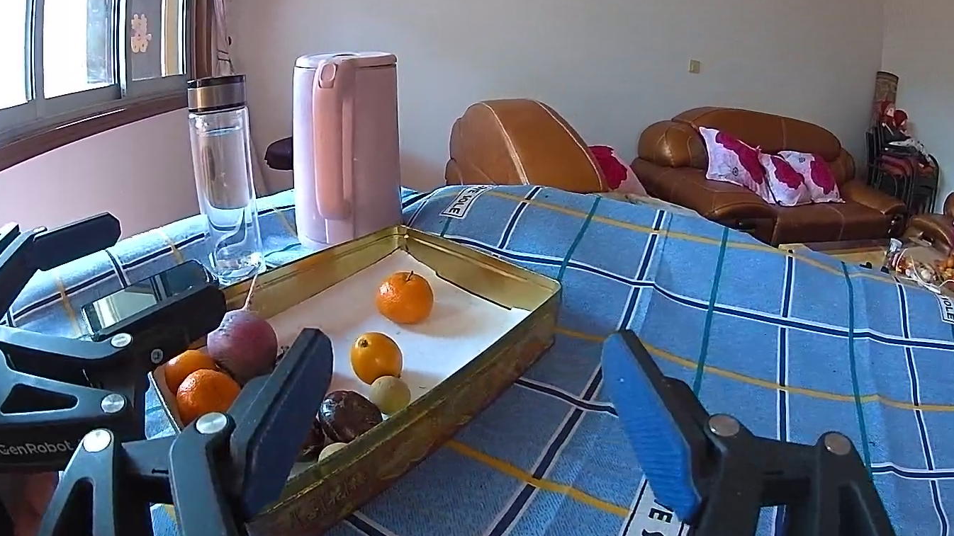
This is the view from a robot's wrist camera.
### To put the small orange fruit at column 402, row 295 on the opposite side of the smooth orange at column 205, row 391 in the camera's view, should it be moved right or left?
Left.

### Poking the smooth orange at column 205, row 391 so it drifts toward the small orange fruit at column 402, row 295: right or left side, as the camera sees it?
Left.

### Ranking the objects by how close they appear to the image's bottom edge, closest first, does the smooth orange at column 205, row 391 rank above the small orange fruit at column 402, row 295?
Yes.

